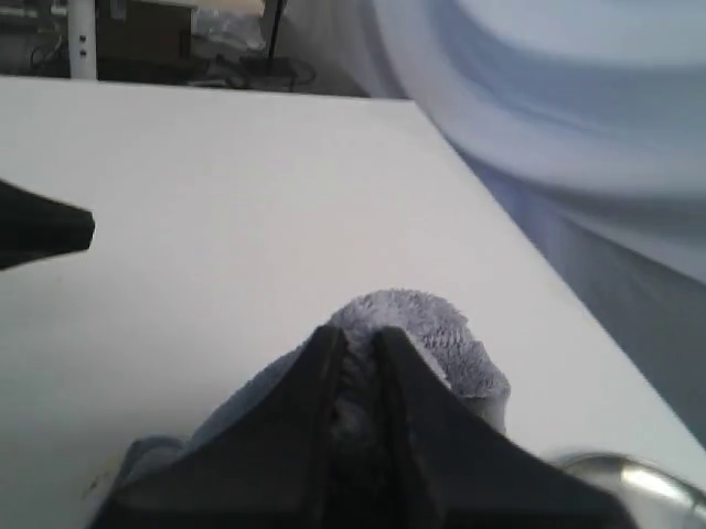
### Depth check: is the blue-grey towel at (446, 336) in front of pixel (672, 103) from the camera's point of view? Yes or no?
yes

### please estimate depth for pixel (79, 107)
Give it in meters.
0.694

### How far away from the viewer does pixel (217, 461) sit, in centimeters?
6.4

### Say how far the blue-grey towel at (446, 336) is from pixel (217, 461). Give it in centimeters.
8.4

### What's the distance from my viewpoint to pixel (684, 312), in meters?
1.017

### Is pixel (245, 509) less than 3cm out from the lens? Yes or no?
no

